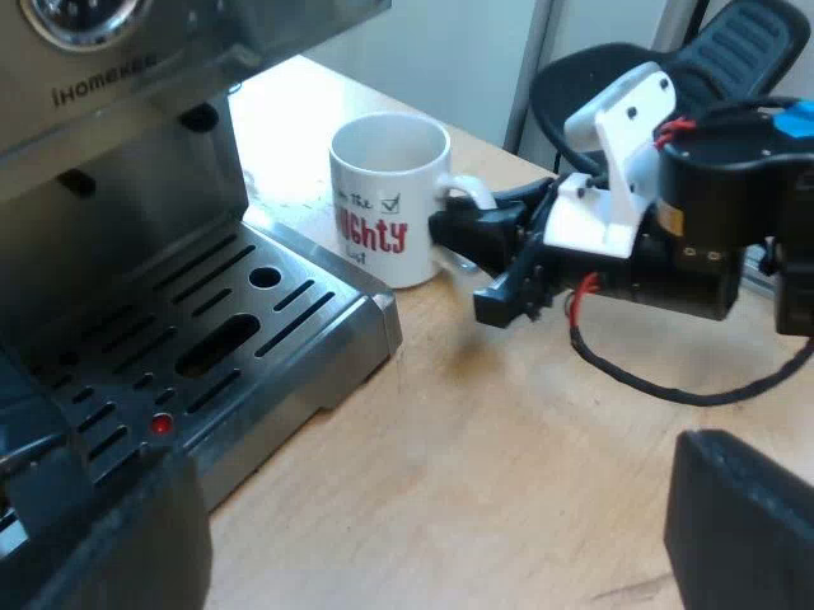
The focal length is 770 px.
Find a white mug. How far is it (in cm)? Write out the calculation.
Pixel: (391, 178)
Endpoints: (347, 125), (441, 257)
Apparent span = √((441 − 347)² + (257 − 125)²) = 162 px
Real span ≈ 10.7 cm
Depth = focal length × real span / apparent span = 770 × 10.7 / 162 = 50.9 cm
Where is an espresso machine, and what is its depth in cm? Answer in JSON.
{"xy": [176, 336], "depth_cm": 42.2}
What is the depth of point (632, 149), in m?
0.40
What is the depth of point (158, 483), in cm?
10.1
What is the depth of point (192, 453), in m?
0.37
